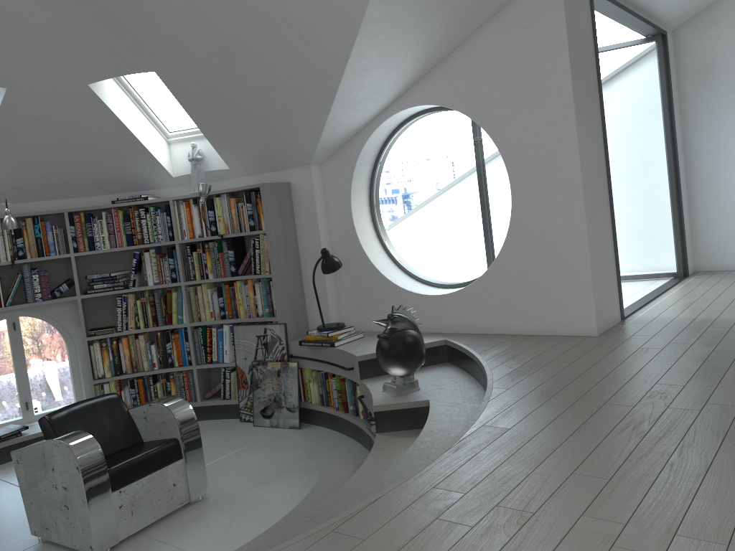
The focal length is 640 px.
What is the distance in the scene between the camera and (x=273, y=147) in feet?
17.5

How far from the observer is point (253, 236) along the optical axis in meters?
5.85

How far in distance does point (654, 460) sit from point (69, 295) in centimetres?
515

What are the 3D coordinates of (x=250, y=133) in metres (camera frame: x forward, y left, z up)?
(5.20, 0.96, 1.00)

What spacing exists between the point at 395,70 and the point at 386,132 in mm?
843

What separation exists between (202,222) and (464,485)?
160 inches

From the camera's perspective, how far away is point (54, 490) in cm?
357

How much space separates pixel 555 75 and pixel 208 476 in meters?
3.61

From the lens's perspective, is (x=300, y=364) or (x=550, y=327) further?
(x=300, y=364)

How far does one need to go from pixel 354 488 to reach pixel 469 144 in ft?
110

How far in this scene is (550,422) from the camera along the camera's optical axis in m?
2.74

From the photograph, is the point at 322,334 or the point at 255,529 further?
the point at 322,334

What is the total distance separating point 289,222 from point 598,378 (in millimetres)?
3104

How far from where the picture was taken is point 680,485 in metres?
2.04

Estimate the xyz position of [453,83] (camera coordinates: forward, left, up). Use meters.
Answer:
(4.65, -0.63, 1.26)

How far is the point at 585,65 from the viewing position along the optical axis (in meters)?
4.34

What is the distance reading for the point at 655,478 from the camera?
2104 millimetres

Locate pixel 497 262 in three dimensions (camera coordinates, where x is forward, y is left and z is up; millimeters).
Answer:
(4616, -940, -42)

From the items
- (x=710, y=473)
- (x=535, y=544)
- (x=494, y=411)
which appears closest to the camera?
(x=535, y=544)

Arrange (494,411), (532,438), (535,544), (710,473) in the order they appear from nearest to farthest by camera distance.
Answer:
(535,544) < (710,473) < (532,438) < (494,411)

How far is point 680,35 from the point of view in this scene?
6.39 m

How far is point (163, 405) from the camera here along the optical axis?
13.2 feet

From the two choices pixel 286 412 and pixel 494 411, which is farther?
pixel 286 412
